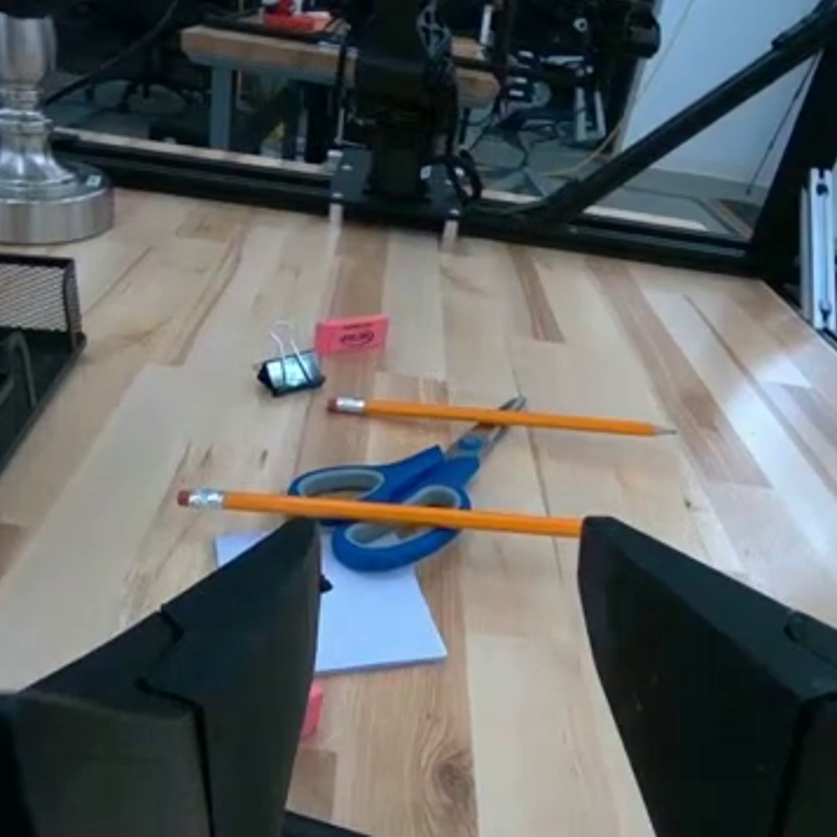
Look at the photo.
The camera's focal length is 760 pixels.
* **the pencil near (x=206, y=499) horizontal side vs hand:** Left.
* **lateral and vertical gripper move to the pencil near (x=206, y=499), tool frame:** Left by 8.6 cm / down by 8.3 cm.
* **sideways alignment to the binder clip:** Left by 6.5 cm.
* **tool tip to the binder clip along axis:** 31.6 cm.
